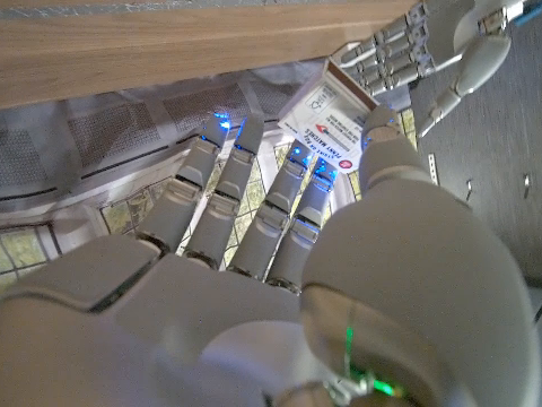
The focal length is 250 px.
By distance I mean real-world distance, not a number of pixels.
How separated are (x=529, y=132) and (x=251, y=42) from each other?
1.85 meters

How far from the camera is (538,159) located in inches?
61.59

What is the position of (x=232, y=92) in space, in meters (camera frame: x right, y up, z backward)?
(-0.106, 0.274, -0.676)

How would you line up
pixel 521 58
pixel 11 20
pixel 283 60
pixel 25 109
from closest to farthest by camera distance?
1. pixel 11 20
2. pixel 25 109
3. pixel 283 60
4. pixel 521 58

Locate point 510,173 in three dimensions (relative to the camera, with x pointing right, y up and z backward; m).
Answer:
(1.542, 0.175, -1.689)

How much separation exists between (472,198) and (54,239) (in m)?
2.40

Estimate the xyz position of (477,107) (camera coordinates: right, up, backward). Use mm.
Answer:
(1362, 582, -1743)

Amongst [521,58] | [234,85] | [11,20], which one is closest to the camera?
[11,20]

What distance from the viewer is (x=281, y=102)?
0.76 m

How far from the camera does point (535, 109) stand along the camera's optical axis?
1.51 m

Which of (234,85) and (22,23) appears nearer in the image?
(22,23)

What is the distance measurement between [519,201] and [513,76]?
71.9cm

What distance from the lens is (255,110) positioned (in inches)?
27.25

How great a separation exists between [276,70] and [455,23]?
533 mm

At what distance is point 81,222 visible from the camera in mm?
513

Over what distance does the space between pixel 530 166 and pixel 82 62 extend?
7.321ft

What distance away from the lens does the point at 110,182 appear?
53.0 centimetres

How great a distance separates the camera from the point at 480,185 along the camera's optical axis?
6.089 feet

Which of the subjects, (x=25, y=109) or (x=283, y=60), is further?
(x=283, y=60)

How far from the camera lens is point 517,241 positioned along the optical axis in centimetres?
176.3

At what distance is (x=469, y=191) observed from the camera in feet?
6.35

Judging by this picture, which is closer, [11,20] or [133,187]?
[11,20]

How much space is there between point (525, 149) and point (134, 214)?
7.057 ft
